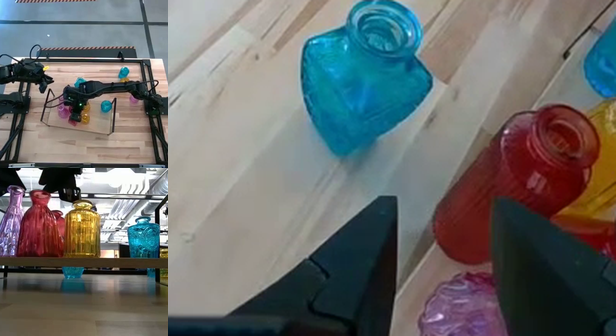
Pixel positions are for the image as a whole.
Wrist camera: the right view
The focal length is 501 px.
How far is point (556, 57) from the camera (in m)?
0.51
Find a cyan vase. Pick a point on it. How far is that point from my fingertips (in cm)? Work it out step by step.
Where the fingertips would meet: pixel (451, 219), depth ≈ 11.0 cm
Cyan vase: pixel (364, 74), depth ≈ 30.7 cm
Ahead = object depth − fingertip depth = 30.7 − 11.0 = 19.7 cm
Right of the fingertips ≈ -3.5 cm
Down from the fingertips ≈ -5.4 cm
Distance = √(ahead² + right² + down²) = √(19.7² + (-3.5)² + (-5.4)²) = 20.7 cm
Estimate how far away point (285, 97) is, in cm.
40.0
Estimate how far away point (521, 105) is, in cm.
46.8
